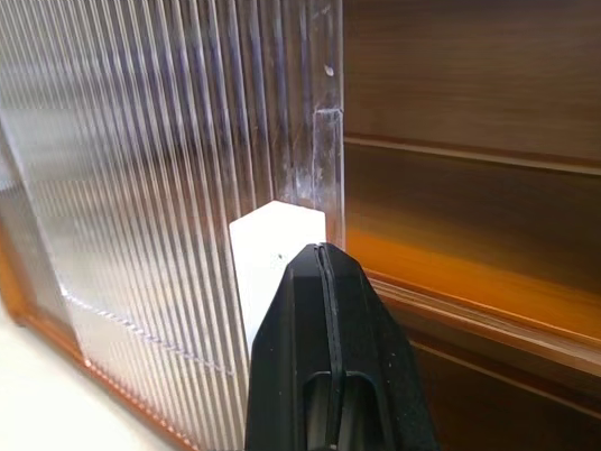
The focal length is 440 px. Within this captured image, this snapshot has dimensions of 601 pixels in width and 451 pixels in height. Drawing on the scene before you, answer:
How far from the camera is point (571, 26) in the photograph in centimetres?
13.9

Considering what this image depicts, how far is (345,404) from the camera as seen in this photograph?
70 millimetres

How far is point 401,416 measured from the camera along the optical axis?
6.5 centimetres

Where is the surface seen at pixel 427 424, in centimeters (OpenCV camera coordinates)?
(1.9, 3.0, 6.6)

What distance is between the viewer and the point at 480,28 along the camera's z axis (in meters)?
0.15

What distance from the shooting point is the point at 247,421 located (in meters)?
0.06

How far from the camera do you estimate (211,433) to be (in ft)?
0.91

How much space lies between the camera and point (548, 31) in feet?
0.47

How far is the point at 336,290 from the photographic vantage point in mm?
84

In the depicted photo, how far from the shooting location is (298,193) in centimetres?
13.5
